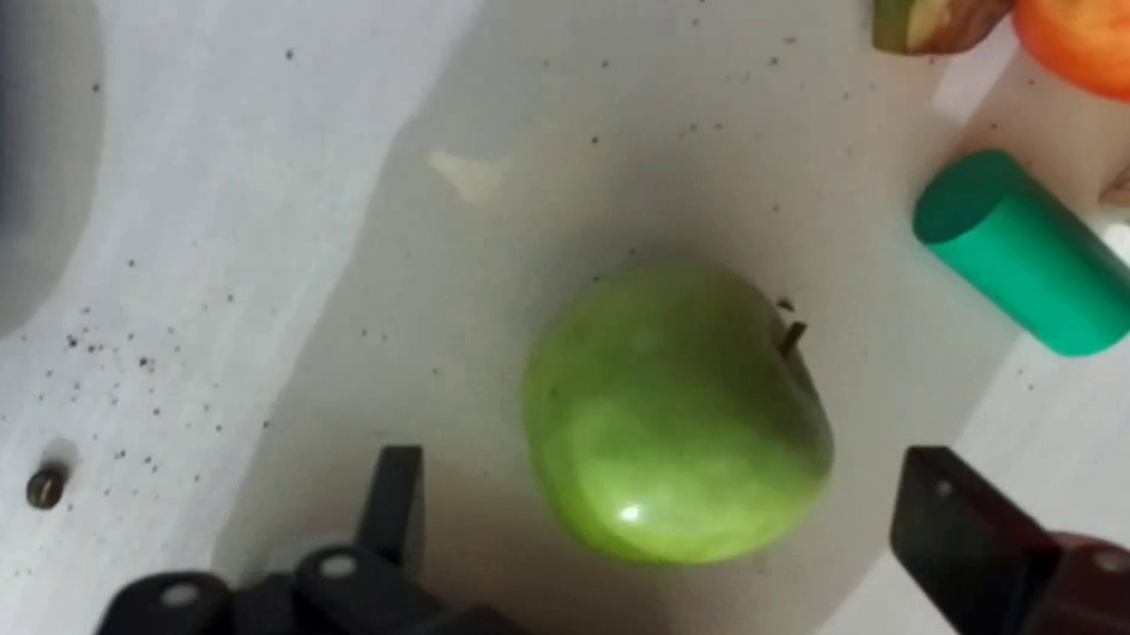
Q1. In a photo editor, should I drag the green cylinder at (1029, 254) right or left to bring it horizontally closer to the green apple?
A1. left

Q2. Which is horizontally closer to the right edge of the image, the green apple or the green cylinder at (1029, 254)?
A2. the green cylinder

